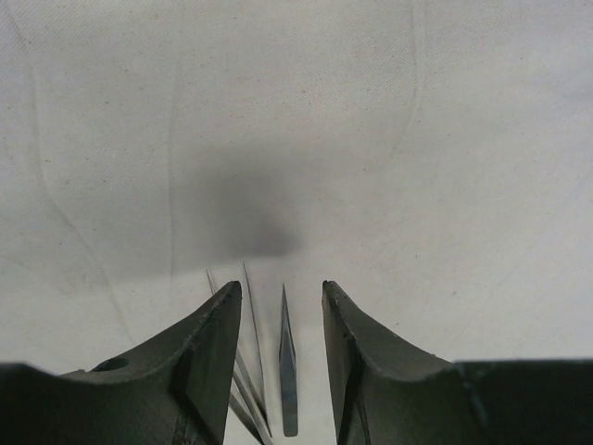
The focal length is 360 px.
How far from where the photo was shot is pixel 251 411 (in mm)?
222

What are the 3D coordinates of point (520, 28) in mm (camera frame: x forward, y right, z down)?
(144, 88, -80)

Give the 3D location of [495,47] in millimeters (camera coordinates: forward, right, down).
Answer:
(146, 79, -73)

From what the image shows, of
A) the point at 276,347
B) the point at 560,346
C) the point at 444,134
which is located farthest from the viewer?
the point at 560,346

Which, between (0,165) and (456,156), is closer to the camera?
(0,165)

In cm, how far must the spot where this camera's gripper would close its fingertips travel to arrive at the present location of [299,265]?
3.2

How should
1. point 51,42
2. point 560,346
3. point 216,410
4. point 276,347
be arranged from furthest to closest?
point 560,346 > point 276,347 > point 51,42 > point 216,410

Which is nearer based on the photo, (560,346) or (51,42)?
(51,42)

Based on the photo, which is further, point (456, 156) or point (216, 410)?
point (456, 156)

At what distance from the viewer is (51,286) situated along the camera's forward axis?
16.0cm

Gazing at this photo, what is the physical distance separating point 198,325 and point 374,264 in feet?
0.371

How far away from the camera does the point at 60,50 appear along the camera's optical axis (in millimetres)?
120

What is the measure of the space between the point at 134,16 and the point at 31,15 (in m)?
0.031

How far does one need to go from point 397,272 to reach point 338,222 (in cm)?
4.8

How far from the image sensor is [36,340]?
0.172 m

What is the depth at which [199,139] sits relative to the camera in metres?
0.142

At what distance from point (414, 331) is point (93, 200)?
0.184 m

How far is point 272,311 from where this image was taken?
19.0cm

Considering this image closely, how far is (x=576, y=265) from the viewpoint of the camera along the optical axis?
0.711 feet

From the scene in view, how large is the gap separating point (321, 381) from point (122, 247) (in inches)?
5.58

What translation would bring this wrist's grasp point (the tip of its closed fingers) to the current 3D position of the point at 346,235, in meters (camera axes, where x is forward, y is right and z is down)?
(0.027, 0.030, -0.020)

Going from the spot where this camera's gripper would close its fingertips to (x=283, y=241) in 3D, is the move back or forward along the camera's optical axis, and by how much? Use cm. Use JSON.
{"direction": "forward", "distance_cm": 2.3}

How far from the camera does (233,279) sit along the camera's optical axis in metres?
0.176

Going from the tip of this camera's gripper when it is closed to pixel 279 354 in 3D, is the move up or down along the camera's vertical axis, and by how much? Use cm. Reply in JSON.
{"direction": "down", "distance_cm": 4.9}

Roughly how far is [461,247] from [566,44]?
0.101 metres

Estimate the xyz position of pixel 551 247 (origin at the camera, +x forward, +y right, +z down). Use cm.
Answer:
(20.5, 14.3, 1.2)

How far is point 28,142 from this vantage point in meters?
0.131
